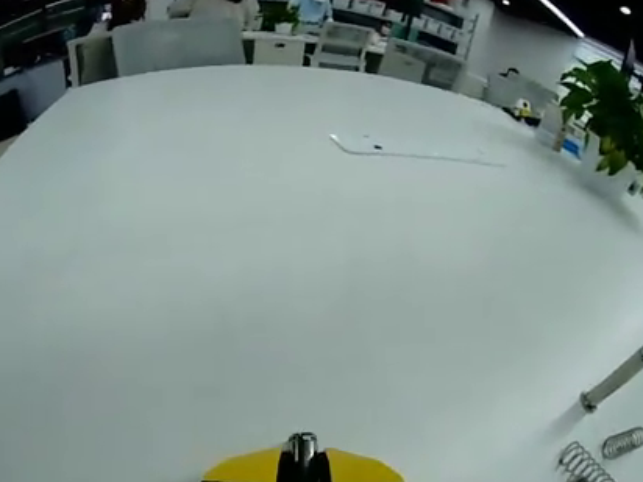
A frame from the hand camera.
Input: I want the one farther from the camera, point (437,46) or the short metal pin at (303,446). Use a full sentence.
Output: Of point (437,46) and the short metal pin at (303,446), the one sitting further away is point (437,46).
